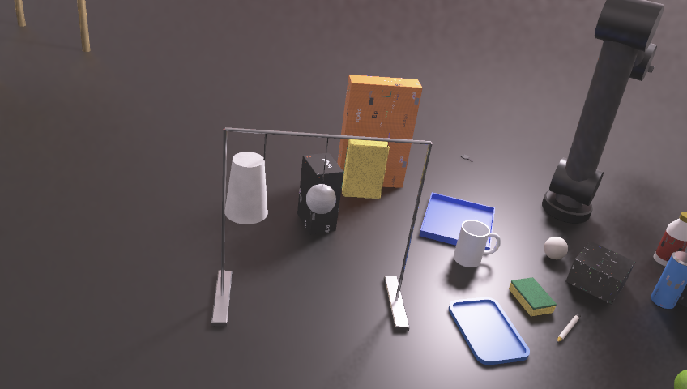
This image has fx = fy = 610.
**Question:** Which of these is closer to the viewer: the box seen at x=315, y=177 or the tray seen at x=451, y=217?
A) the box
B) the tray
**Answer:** A) the box

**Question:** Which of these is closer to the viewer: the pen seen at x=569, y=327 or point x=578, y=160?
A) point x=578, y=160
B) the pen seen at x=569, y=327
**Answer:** B) the pen seen at x=569, y=327

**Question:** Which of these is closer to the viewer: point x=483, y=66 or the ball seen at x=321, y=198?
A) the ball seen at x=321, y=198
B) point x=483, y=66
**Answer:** A) the ball seen at x=321, y=198

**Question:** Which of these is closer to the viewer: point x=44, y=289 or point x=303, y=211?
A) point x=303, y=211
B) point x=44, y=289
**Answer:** B) point x=44, y=289

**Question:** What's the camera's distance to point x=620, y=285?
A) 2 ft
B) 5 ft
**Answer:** B) 5 ft

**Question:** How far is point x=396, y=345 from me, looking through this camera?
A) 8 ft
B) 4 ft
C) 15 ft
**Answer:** B) 4 ft

